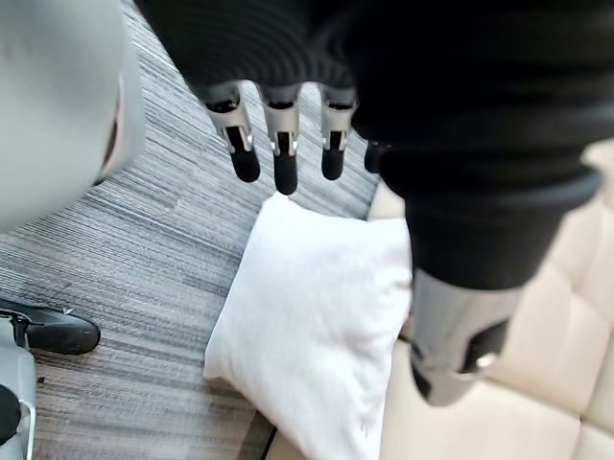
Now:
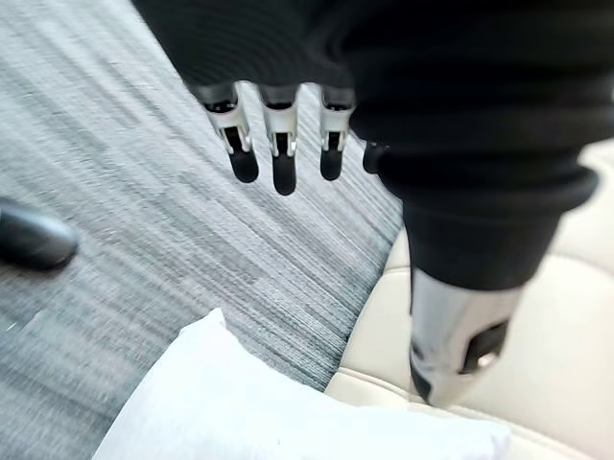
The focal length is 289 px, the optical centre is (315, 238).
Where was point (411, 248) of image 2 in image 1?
on the gripper
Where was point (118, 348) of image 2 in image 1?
[229, 219]
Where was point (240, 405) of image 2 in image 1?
[317, 230]
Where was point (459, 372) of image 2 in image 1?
on the gripper
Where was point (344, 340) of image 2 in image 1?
[368, 207]
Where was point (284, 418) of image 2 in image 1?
[343, 230]
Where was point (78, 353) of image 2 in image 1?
[208, 223]
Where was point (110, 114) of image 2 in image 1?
hidden
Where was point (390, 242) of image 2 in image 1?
hidden
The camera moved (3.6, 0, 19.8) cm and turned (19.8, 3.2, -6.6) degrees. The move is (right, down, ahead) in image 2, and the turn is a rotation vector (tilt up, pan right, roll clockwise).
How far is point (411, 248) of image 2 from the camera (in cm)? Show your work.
Match in image 1: it moves with the camera, so can't triangulate
Depth ≈ 7.3 cm
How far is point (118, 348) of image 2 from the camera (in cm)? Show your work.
Match in image 1: (229, 219)
Lens distortion: small
Corrected for the turn = (229, 219) rotated by (-19.8, -3.2, 6.6) degrees = (205, 310)
Shift in x = 205 − 118 = 87 px
Pixels from centre = 205 − 315 = -110 px
Depth = (focal length × move right − pixels from centre × move ahead) ÷ shift = (289 × 3.6 − (-110) × 19.8) ÷ 87 = (1040.4 − (-2178)) ÷ 87 = 3218.4 ÷ 87 = 37.0 cm
